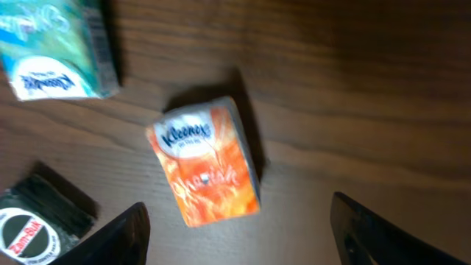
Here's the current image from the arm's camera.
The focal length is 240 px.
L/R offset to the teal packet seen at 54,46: 9.4cm left
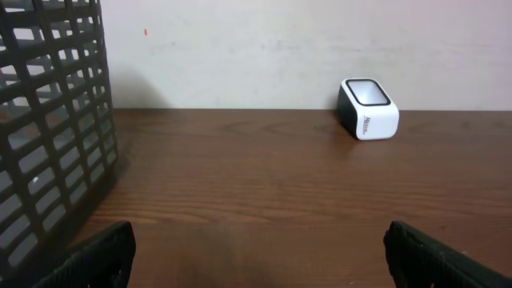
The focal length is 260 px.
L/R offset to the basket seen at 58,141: 19.1cm left
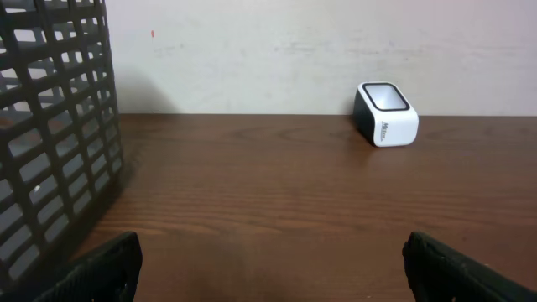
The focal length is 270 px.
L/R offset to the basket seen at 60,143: 19.1cm left
